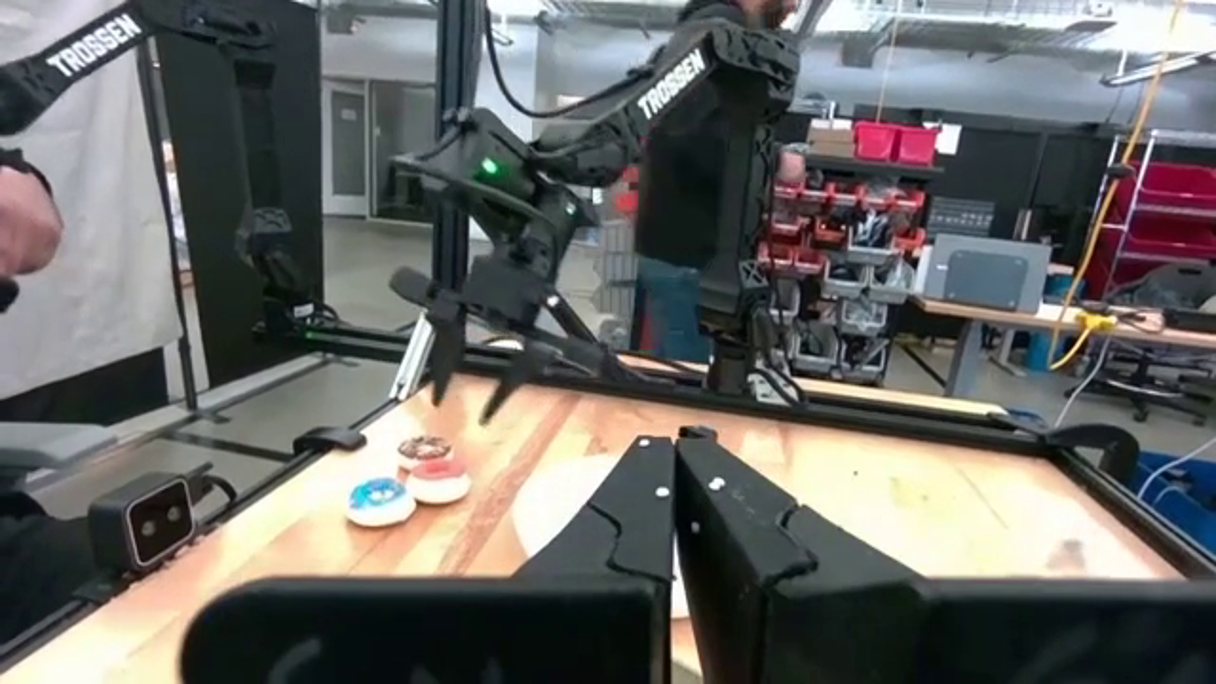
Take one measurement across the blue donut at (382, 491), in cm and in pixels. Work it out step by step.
Actual span ≈ 3.7 cm
Opposite edges: (351, 499), (402, 486)
Span in the image = √((402 - 351)² + (499 - 486)²) = 53 px
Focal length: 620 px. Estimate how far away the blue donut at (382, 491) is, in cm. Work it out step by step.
Distance from the camera = focal length × actual span / span in the image = 620 × 3.7 / 53 = 43.3 cm
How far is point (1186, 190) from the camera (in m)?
3.434
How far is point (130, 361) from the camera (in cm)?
235.5
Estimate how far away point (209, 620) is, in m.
0.036
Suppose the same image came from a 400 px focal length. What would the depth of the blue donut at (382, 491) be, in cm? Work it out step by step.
Distance from the camera = focal length × actual span / span in the image = 400 × 3.7 / 53 = 27.9 cm
